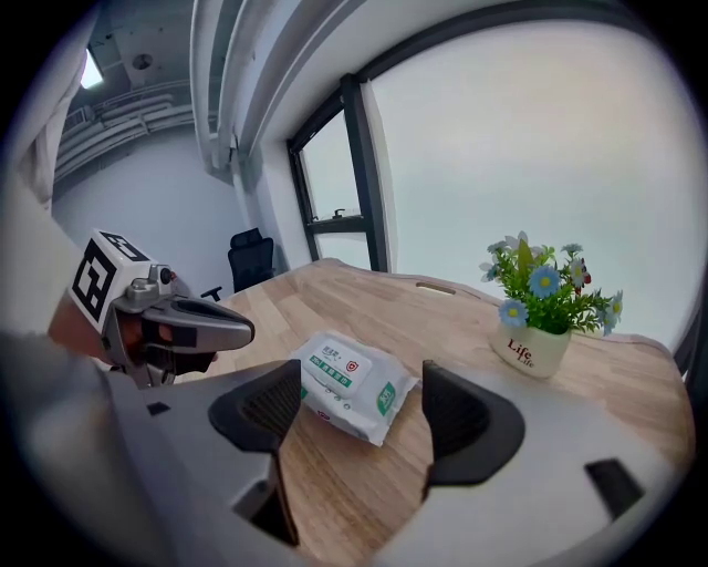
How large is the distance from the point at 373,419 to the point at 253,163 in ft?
7.38

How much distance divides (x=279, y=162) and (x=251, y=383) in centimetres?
180.2

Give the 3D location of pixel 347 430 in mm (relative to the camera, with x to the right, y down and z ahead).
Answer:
(-12, 171, 157)

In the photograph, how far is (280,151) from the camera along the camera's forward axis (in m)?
1.23

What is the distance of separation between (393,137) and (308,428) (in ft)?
3.57

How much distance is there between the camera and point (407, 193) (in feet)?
2.56

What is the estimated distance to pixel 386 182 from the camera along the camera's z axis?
0.84m

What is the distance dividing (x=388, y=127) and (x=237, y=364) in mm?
1124

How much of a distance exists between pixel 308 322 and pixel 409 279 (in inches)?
13.36

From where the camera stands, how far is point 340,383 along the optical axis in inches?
7.89

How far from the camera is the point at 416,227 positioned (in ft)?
2.72

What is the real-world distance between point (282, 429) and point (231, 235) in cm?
257.6

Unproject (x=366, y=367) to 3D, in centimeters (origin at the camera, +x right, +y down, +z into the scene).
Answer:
(1.1, 11.6, 21.6)

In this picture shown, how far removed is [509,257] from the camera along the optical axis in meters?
0.21

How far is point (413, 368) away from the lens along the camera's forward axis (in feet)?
0.80

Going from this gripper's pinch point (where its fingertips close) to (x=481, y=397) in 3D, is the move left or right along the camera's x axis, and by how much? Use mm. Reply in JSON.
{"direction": "right", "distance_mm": 51}

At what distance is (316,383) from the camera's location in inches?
8.07

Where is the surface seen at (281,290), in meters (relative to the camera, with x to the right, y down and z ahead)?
(-0.308, 0.032, 0.633)

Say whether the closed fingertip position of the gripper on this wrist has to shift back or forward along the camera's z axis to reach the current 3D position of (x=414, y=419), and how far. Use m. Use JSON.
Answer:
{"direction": "forward", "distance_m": 0.060}

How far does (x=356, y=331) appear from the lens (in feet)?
1.15

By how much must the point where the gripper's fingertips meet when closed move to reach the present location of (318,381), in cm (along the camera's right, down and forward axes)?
(-4.9, 8.4, 10.3)

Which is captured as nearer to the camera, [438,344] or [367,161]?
[438,344]

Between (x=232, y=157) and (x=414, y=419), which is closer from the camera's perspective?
(x=414, y=419)

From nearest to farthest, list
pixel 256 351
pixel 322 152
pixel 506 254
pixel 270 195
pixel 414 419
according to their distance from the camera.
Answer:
pixel 414 419 → pixel 506 254 → pixel 256 351 → pixel 322 152 → pixel 270 195

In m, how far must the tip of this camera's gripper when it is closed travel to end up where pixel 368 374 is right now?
0.12

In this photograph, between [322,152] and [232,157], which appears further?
[232,157]

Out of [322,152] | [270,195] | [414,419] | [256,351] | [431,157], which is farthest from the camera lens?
[270,195]
